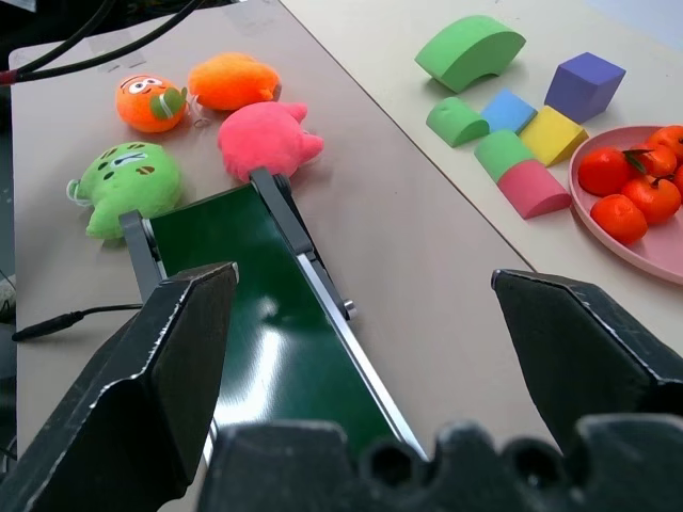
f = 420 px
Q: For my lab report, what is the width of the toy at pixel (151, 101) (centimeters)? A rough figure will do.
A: I'd estimate 7 centimeters.
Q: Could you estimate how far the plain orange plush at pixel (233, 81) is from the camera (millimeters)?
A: About 453 millimeters.
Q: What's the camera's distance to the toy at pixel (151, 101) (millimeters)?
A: Maybe 428 millimeters.
